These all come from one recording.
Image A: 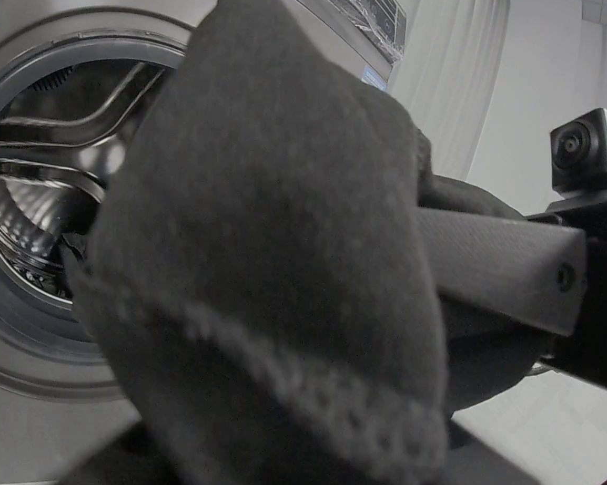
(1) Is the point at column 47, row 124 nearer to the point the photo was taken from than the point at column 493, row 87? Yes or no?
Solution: Yes.
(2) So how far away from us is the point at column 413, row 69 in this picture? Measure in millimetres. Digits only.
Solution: 1032
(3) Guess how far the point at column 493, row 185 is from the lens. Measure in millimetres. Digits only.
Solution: 2036
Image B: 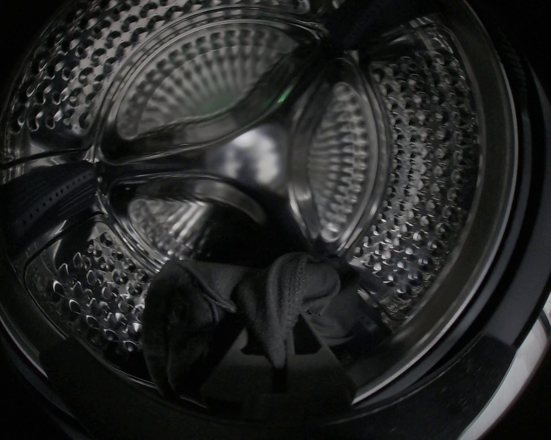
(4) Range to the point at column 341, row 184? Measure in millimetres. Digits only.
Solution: 247
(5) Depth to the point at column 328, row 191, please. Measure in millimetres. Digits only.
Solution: 243
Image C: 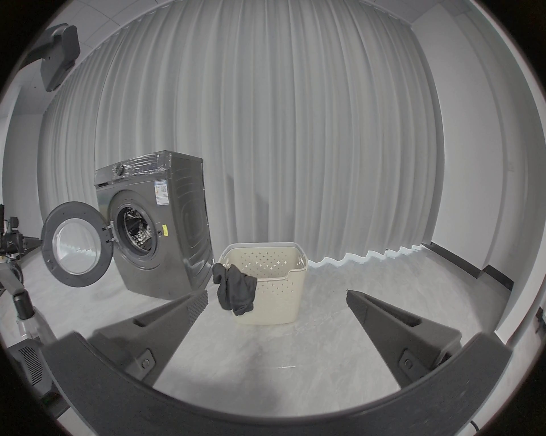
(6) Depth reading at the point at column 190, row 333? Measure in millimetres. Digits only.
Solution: 556
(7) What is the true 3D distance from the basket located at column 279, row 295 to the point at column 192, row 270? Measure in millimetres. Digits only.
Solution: 509
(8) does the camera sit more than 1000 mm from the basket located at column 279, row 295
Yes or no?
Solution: No.
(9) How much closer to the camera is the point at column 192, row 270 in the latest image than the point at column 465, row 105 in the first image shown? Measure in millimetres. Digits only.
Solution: 844
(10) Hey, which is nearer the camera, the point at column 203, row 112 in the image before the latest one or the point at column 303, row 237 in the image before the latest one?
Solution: point at column 203, row 112 in the image before the latest one
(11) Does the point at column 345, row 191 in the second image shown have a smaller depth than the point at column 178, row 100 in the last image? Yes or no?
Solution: Yes.
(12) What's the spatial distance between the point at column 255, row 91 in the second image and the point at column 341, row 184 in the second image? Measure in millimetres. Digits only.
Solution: 197
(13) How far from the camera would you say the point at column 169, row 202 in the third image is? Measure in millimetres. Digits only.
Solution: 570
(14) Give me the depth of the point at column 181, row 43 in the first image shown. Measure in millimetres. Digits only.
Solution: 171
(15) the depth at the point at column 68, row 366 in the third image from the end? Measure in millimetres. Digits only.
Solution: 222
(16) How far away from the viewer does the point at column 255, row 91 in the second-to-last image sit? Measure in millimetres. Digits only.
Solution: 143
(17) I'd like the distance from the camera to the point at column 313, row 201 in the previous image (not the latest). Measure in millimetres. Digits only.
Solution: 225
